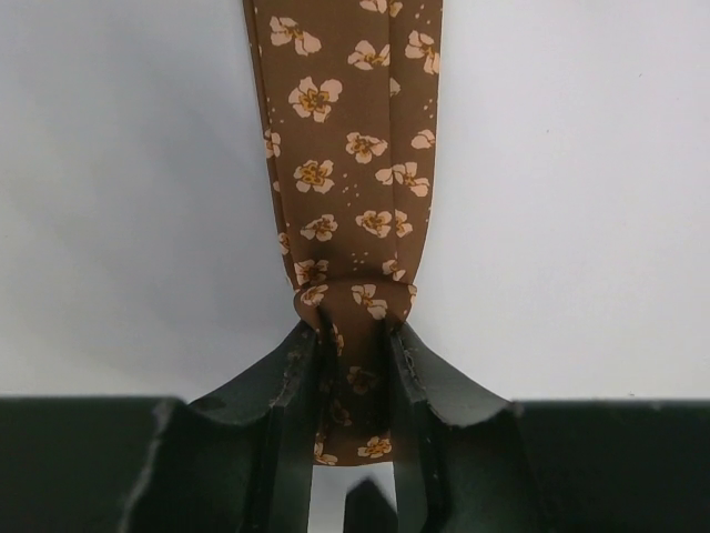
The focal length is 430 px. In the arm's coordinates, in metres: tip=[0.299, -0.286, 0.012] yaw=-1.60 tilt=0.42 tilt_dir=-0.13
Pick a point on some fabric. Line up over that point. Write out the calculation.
Fabric: at (346, 69)
Spot straight below the gripper: (353, 321)
Offset right in the image ≈ -0.001 m
Offset up in the image ≈ 0.079 m
Image right, in the arm's axes = (cos(yaw), sin(yaw)) = (cos(-1.60), sin(-1.60)) = (-0.029, -1.000)
Image up, in the arm's axes = (-sin(yaw), cos(yaw)) = (1.000, -0.029)
Move = offset right * image right + offset up * image up = -0.001 * (-0.029, -1.000) + 0.079 * (1.000, -0.029) = (0.079, -0.001) m
Target = tip + move = (0.299, -0.286) + (0.079, -0.001) = (0.378, -0.287) m
Distance to move = sqrt(0.079^2 + (-0.001)^2) = 0.079 m
Already lined up (within 0.02 m)? 0.079 >= 0.02, so no
